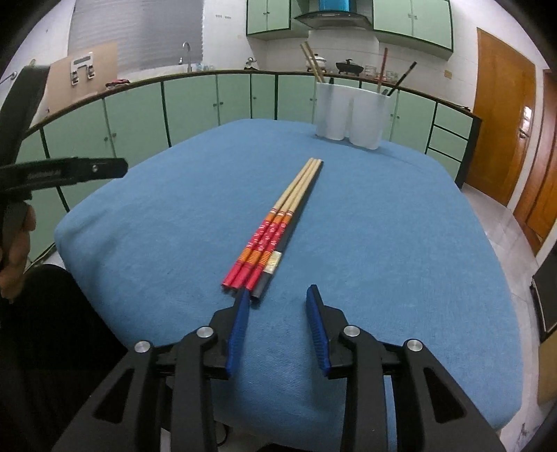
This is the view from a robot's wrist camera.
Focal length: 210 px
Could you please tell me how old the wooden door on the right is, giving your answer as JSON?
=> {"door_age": null, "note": "The age of the door can't be told from the photo."}
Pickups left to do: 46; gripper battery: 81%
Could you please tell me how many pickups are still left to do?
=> There are 46 pickups left to do.
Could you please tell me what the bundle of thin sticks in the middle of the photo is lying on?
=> On the blue tabletop.
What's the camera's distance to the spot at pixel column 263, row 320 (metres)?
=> 0.118
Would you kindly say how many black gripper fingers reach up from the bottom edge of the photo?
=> There are two black gripper fingers reaching up from the bottom edge.
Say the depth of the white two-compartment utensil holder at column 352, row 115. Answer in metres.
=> 0.366
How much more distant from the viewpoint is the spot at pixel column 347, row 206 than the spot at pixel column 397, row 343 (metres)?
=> 0.109
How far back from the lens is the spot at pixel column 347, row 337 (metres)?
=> 0.075
